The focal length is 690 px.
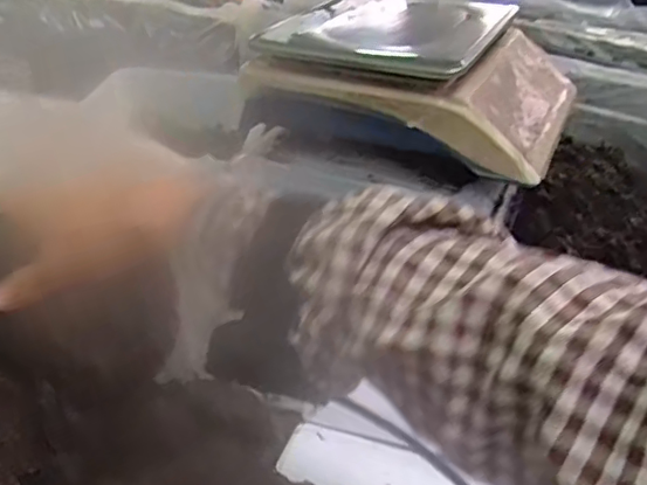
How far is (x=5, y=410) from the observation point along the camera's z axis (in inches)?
22.26

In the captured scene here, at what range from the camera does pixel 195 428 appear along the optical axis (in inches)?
22.72

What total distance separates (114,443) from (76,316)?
0.131 meters

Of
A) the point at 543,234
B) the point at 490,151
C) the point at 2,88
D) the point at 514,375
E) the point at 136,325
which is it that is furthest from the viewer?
the point at 2,88

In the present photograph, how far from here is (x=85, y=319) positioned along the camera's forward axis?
622 millimetres

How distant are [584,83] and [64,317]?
0.794 metres

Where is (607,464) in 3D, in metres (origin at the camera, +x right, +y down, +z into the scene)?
(0.096, 0.075, 0.234)

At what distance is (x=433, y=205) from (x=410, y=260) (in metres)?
0.033

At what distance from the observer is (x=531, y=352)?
0.244 m

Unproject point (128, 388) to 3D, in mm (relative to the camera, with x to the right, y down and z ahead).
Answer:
(-170, 127, 596)

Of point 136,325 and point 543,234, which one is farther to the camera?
point 543,234

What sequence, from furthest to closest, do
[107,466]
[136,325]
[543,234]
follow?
1. [543,234]
2. [136,325]
3. [107,466]

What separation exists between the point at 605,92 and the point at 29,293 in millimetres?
887

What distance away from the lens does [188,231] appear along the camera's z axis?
0.337m

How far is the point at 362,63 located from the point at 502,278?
1.614 ft

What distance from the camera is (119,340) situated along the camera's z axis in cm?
61.4

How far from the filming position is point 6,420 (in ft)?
1.839

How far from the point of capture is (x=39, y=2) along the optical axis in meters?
1.332

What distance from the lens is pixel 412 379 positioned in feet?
0.923

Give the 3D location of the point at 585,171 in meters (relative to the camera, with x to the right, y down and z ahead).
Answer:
(0.331, -0.090, 0.881)

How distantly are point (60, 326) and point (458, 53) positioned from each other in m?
0.530

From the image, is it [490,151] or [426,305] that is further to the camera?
[490,151]

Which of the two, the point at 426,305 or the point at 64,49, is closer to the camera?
the point at 426,305
